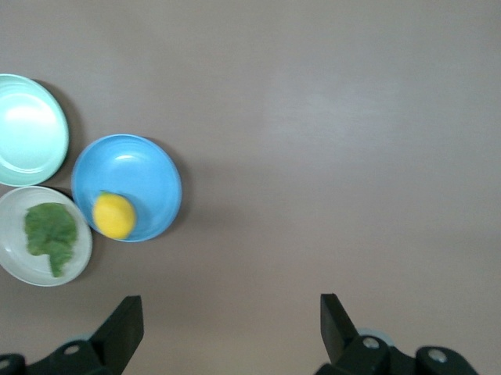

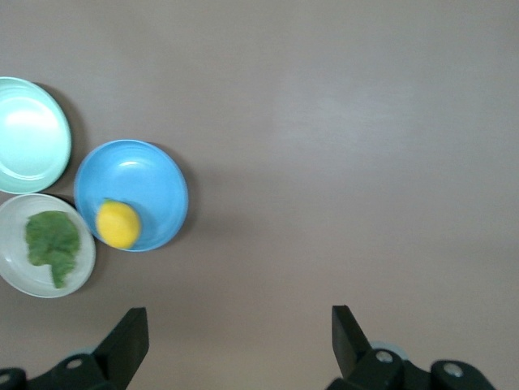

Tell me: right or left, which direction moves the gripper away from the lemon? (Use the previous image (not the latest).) Right
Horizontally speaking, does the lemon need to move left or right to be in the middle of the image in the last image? Right
